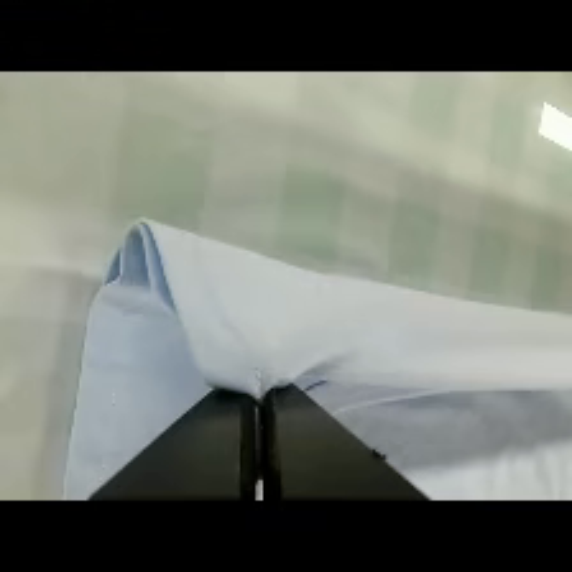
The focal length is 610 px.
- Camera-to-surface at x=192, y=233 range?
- Approximately 24.1 centimeters.
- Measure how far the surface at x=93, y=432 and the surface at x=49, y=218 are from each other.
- Looks like 7.6 centimeters.
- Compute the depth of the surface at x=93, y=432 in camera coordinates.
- 21.6 centimeters or so.
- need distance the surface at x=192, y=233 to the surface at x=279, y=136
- roughly 6.1 centimeters
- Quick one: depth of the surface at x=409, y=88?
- Looks like 31.7 centimeters.
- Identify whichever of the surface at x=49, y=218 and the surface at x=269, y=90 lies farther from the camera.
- Looks like the surface at x=269, y=90.
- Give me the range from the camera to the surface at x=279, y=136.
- About 26.5 centimeters from the camera.
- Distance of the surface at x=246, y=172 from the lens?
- It's about 25.5 centimeters away.
